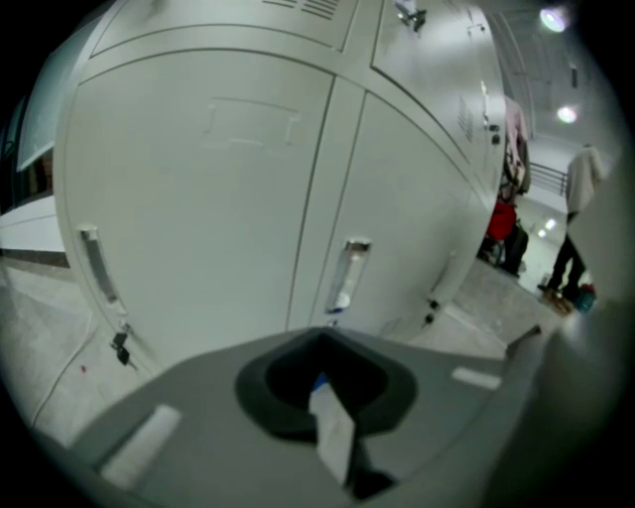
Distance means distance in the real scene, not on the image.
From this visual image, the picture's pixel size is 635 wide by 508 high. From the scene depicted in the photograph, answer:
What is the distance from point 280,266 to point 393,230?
138mm

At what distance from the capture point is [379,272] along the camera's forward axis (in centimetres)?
19.6

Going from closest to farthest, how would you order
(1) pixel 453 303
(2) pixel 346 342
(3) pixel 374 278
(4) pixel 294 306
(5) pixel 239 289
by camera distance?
(2) pixel 346 342
(5) pixel 239 289
(4) pixel 294 306
(3) pixel 374 278
(1) pixel 453 303

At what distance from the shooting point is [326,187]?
0.121m

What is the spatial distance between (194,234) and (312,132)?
120 mm

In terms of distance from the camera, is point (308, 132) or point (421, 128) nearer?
point (308, 132)

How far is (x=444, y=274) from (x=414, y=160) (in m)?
0.314

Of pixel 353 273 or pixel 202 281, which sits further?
pixel 353 273

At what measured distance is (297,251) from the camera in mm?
137

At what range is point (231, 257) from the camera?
11.6cm

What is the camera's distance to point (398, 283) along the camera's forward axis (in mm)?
230

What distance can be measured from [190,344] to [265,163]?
0.714 ft

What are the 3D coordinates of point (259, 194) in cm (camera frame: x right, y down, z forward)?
(-4.5, -4.4, 10.4)

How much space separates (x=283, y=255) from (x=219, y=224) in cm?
5.9

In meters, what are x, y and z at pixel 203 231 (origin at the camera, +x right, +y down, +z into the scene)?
(-0.089, -0.017, 0.099)

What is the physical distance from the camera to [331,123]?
98mm

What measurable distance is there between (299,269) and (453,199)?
279 mm

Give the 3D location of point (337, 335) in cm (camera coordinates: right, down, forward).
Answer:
(1.2, 5.3, 8.9)

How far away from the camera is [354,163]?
119mm

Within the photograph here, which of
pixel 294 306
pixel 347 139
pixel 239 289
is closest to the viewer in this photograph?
pixel 347 139

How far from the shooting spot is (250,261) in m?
0.124

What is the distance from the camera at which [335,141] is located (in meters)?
0.105

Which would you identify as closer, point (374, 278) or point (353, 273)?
point (353, 273)
